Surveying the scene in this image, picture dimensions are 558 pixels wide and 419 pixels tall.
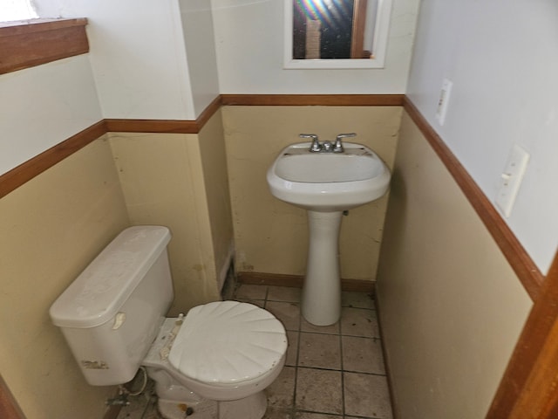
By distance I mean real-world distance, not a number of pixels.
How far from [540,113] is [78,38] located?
4.08 feet

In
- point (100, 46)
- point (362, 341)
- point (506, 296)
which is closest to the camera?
point (506, 296)

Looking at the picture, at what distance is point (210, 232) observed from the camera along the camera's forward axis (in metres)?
1.54

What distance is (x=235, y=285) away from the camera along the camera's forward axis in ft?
6.77

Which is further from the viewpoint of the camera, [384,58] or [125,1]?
[384,58]

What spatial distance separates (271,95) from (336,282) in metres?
0.91

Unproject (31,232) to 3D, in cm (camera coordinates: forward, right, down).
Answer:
(99, -66, 6)

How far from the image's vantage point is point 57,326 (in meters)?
1.08

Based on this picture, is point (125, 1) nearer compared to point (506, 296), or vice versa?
point (506, 296)

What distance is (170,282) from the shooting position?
1.43 meters

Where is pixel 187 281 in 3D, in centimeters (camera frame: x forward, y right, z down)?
(165, -41, 32)

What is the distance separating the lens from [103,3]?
1.16 metres

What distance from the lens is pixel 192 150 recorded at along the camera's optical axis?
136cm

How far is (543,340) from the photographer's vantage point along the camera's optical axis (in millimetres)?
532

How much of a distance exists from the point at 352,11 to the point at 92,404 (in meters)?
1.71

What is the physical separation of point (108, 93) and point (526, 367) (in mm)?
1366

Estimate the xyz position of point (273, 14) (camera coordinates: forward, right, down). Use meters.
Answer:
(1.44, -0.02, -0.76)

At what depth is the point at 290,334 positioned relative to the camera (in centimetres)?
179

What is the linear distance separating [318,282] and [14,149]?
1.28 m

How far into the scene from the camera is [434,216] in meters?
1.08

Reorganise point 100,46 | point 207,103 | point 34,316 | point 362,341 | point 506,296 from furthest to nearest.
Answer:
point 362,341
point 207,103
point 100,46
point 34,316
point 506,296

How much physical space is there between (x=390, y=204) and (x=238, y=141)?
2.47 feet

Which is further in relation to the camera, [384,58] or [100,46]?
[384,58]
